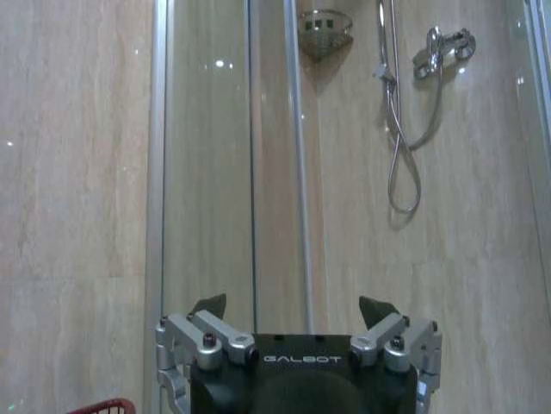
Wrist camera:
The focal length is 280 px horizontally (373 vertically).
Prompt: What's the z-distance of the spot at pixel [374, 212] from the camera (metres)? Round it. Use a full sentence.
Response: In camera coordinates, the spot at pixel [374, 212] has a depth of 1.17 metres.

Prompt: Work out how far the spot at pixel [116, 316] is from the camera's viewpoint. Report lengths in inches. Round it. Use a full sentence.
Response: From the lens, the spot at pixel [116, 316] is about 26 inches away.

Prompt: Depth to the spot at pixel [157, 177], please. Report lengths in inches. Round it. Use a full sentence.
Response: From the viewpoint of this photo, the spot at pixel [157, 177] is 29 inches away.

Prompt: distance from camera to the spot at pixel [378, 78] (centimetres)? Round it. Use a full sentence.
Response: The range from the camera to the spot at pixel [378, 78] is 115 centimetres.

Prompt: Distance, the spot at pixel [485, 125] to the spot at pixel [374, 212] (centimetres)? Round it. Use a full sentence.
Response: The distance of the spot at pixel [485, 125] from the spot at pixel [374, 212] is about 44 centimetres.

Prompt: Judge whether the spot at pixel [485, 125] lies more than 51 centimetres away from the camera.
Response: Yep

